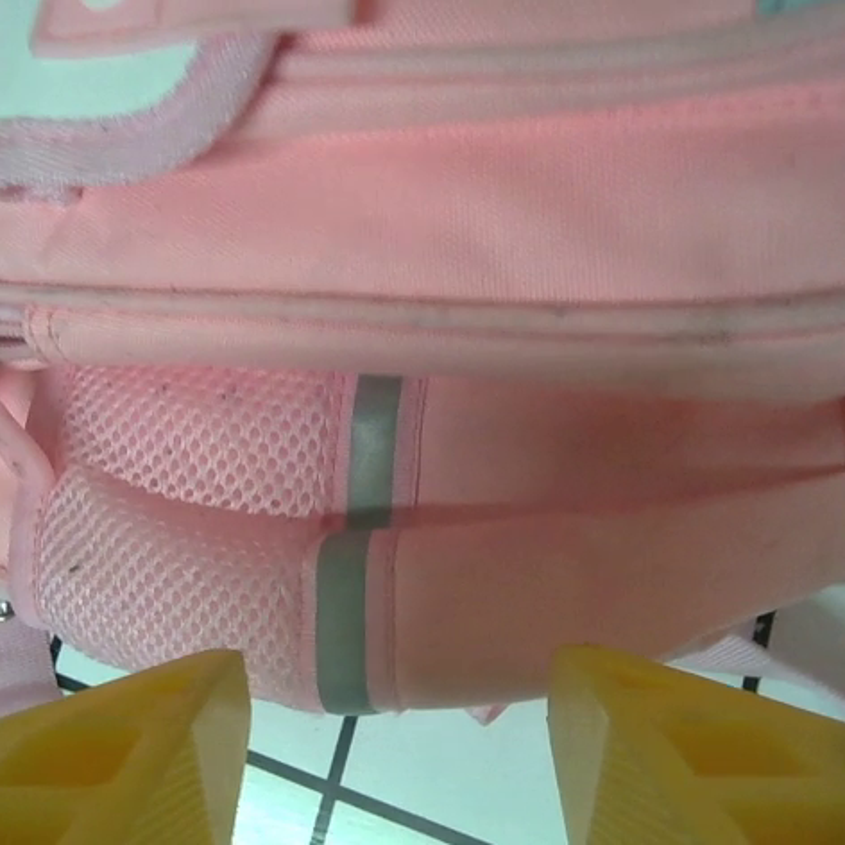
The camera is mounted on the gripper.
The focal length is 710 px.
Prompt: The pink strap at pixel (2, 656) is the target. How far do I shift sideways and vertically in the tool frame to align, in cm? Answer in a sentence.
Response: The gripper should go 12.4 cm to the left and 9.5 cm down.

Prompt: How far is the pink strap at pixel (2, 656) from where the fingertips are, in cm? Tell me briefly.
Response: Close to 18.5 cm.

